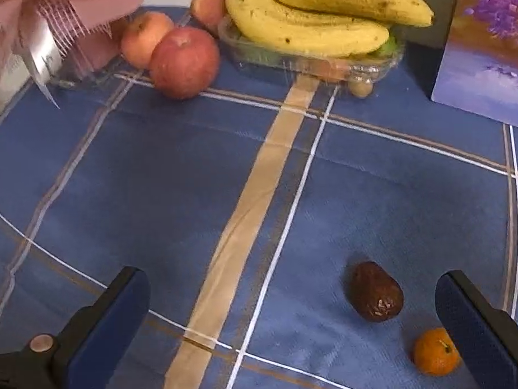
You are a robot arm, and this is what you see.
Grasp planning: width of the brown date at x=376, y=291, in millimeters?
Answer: Approx. 34 mm.
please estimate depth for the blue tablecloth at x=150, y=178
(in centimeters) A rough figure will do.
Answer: Approx. 30 cm.
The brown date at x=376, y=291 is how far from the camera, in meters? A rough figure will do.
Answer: Approx. 0.22 m.
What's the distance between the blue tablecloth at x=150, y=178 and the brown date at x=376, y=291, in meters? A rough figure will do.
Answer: Approx. 0.22 m.
